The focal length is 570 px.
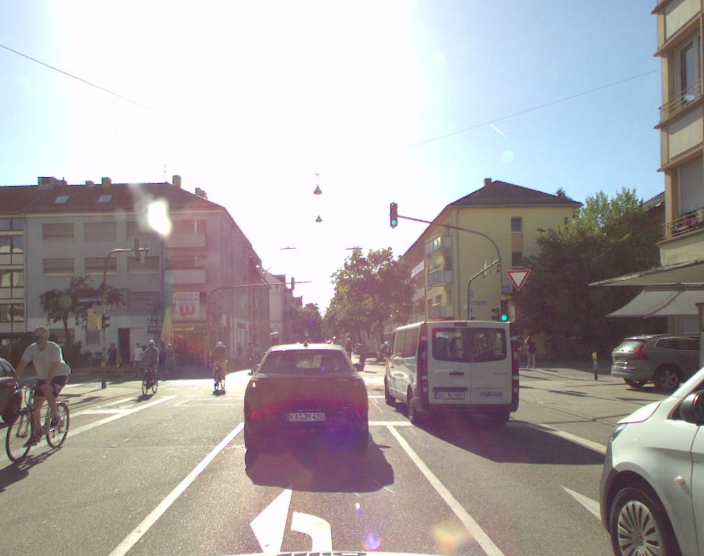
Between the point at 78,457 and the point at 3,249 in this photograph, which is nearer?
the point at 78,457

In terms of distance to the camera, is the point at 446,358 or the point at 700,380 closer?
the point at 700,380

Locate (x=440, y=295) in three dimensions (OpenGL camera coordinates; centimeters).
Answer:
(764, -168, -5064)

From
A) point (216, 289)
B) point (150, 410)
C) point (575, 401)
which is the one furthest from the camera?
point (216, 289)

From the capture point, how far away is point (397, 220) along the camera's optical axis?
67.9 feet

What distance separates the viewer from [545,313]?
4058 centimetres

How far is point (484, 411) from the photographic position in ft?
34.9

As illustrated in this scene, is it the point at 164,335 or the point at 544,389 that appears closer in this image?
the point at 544,389

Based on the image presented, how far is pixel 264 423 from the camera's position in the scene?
7304mm

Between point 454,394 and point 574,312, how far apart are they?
3086cm

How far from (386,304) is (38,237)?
97.9 ft

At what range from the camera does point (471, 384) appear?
10025mm

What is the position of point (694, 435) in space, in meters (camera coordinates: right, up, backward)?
(1.80, -0.83, -3.07)

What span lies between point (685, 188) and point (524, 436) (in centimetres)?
803

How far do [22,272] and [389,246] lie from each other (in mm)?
33128

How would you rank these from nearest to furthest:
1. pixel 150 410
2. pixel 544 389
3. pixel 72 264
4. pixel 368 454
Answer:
pixel 368 454, pixel 150 410, pixel 544 389, pixel 72 264

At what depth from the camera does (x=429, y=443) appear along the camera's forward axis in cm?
842

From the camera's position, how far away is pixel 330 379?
298 inches

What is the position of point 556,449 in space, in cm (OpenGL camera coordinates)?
(292, -246, -819)

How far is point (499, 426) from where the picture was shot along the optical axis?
1036 centimetres

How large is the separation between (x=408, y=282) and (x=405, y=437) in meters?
48.1

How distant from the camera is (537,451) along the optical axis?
789cm

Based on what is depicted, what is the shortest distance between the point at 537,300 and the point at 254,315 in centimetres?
3348
